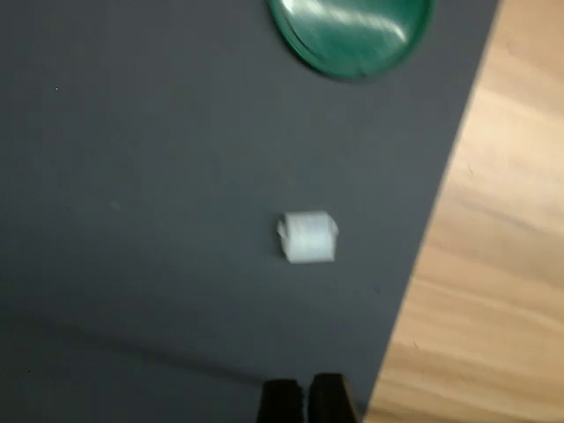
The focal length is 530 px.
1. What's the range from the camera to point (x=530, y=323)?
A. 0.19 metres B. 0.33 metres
B.
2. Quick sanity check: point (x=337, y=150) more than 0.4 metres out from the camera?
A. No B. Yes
A.
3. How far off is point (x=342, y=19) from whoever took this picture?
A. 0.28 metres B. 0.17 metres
A.
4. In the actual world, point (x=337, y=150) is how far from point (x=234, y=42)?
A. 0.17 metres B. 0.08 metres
B.
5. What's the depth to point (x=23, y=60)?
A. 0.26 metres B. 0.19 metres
A.
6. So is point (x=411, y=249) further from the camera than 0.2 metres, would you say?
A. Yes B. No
A.
